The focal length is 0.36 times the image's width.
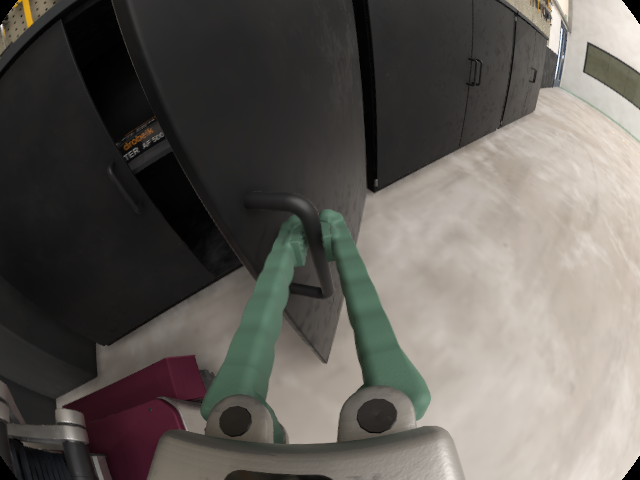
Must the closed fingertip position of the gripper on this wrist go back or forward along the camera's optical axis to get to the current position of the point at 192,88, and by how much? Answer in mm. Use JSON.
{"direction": "back", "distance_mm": 93}

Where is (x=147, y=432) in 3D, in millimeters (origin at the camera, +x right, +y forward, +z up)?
(-289, 214, -322)

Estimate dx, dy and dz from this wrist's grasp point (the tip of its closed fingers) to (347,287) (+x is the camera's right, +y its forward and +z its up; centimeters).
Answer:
(1.6, -8.1, -2.8)

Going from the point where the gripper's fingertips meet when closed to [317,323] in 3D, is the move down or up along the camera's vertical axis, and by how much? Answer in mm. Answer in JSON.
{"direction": "down", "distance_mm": 141}

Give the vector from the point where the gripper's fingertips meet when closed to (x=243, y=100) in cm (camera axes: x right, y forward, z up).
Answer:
(-4.2, -5.5, 7.6)

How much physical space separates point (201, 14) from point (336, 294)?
482 millimetres

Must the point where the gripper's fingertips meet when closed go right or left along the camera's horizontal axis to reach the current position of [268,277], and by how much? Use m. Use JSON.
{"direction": "left", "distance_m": 0.020}

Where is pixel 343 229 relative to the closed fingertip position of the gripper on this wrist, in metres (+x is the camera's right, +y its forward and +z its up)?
(0.019, -0.030, -0.002)

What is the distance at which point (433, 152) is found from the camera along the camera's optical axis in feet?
2.937

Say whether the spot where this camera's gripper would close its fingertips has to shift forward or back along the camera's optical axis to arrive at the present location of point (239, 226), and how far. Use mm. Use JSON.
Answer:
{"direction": "back", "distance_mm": 35}

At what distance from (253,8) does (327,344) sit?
52.6 centimetres

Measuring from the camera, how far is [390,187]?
89.1 cm

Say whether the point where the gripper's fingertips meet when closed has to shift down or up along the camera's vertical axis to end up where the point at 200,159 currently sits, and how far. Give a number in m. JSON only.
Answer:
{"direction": "up", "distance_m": 0.031}

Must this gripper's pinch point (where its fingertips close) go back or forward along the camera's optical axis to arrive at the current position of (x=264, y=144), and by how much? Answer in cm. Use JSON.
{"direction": "back", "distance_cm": 2.2}

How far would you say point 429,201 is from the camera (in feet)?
2.666

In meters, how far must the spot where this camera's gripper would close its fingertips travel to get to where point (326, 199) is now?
0.156

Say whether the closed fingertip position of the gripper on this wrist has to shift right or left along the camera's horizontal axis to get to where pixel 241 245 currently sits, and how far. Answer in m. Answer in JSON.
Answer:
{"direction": "left", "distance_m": 0.046}

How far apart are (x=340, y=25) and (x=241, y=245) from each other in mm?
411

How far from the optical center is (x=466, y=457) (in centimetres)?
29.0

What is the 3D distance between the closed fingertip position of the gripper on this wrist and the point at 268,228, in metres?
0.035
